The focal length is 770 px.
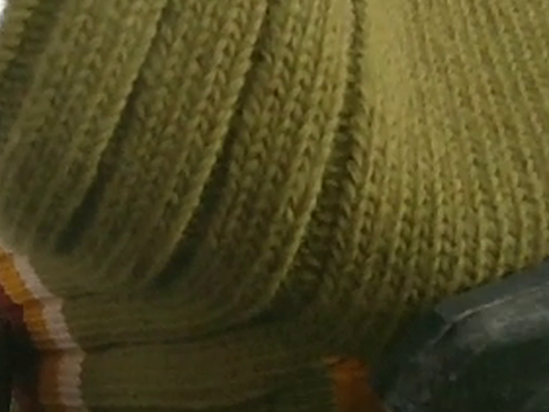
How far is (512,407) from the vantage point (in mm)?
76

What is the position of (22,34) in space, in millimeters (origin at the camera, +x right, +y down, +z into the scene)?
(-23, -16, 69)

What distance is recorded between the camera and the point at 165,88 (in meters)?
0.069

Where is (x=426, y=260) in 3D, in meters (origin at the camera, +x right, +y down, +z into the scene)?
(0.013, 0.005, 0.071)

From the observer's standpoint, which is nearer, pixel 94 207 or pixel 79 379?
pixel 94 207

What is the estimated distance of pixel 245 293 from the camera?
0.244ft

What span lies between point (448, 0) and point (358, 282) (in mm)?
30

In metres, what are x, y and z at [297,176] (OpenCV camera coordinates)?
(0.002, -0.003, 0.070)

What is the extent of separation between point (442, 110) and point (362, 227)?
0.014 metres

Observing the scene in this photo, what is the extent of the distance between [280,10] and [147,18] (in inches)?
0.47

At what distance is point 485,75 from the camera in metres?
0.078

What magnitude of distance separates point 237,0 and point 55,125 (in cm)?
2.0

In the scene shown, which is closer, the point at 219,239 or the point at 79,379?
the point at 219,239

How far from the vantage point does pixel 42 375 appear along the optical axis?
0.120m

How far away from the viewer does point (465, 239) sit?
0.071m

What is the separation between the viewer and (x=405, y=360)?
7.3 centimetres

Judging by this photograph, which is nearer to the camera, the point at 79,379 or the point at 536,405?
the point at 536,405

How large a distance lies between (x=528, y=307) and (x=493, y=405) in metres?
0.011

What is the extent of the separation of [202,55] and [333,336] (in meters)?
0.030

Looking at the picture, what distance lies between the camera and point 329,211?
0.232 ft

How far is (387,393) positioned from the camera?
2.92 inches
